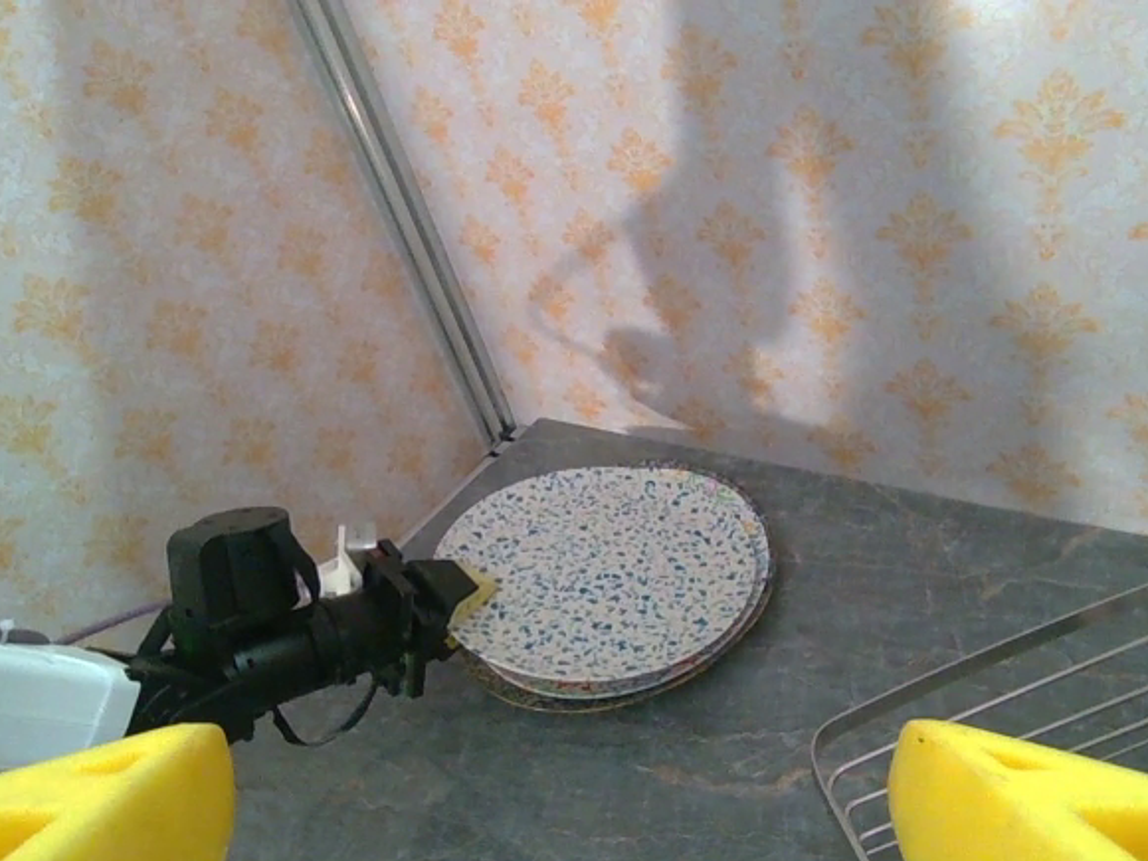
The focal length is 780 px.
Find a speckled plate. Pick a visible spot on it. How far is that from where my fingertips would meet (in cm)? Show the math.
Where the fingertips would meet: pixel (561, 759), depth ≈ 9.3 cm
Speckled plate: pixel (626, 569), depth ≈ 62.0 cm
Ahead = object depth - fingertip depth = 62.0 - 9.3 = 52.7 cm
Right of the fingertips ≈ 5.4 cm
Down from the fingertips ≈ 4.5 cm
Distance = sqrt(ahead^2 + right^2 + down^2) = sqrt(52.7^2 + 5.4^2 + 4.5^2) = 53.2 cm
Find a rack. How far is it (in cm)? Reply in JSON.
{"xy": [1089, 683], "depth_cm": 46.2}
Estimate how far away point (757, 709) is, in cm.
51.9
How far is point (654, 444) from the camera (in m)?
0.793
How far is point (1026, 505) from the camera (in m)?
0.577
